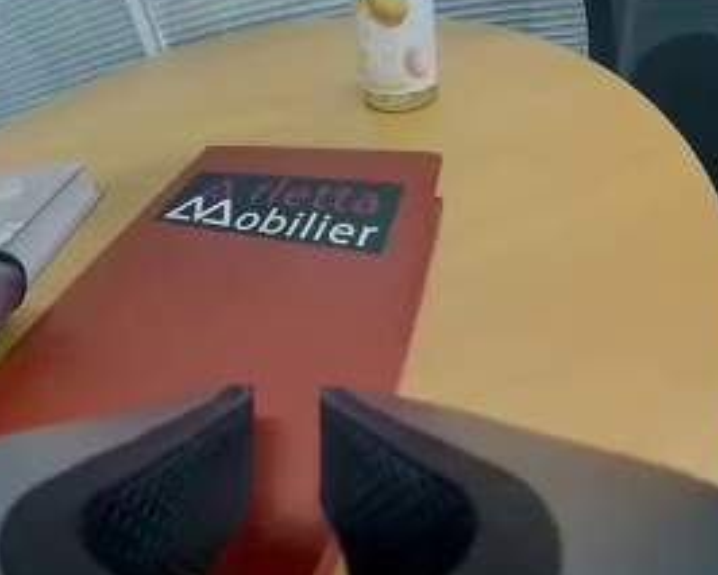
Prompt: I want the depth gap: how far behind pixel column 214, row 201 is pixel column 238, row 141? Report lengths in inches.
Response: 5.0 inches

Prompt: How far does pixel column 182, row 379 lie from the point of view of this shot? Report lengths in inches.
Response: 6.1 inches

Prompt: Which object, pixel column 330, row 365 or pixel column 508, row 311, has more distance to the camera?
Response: pixel column 508, row 311

